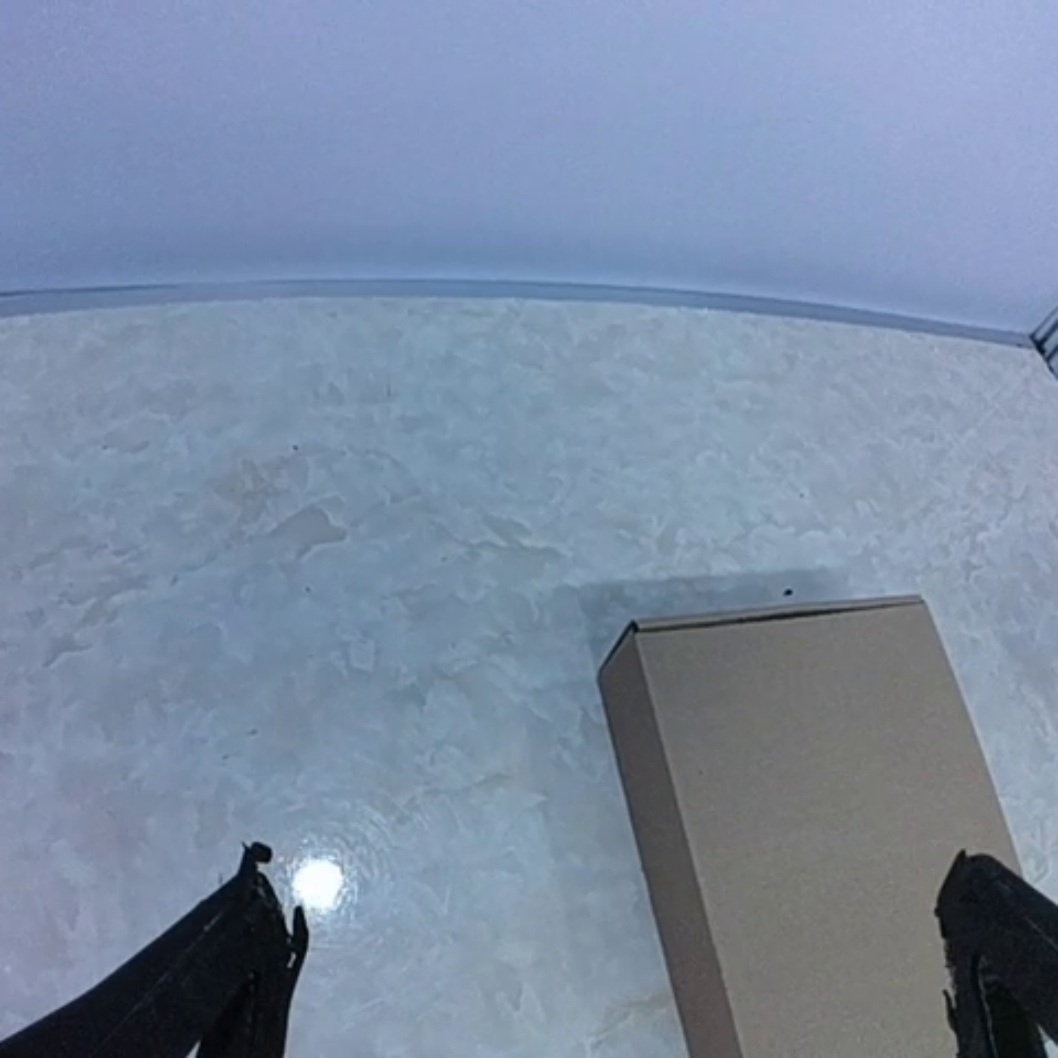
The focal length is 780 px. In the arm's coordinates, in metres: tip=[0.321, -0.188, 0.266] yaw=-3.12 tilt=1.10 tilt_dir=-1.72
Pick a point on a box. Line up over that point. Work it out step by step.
Box: pixel (805, 776)
Going straight down, the gripper lands at: (429, 979)
Gap right in the picture: about 0.158 m
Gap up in the picture: about 0.090 m
Picture right, in the arm's axes = (cos(yaw), sin(yaw)) = (cos(-3.12), sin(-3.12)) = (-1.000, -0.022)
Picture up, in the arm's axes = (-sin(yaw), cos(yaw)) = (0.022, -1.000)
Move = gap right * picture right + gap up * picture up = 0.158 * (-1.000, -0.022) + 0.090 * (0.022, -1.000) = (-0.156, -0.093) m
Target = tip + move = (0.321, -0.188) + (-0.156, -0.093) = (0.165, -0.281) m
Length of the move = sqrt((-0.156)^2 + (-0.093)^2) = 0.182 m
Lined up before the move (within 0.02 m)? 0.182 >= 0.02, so no
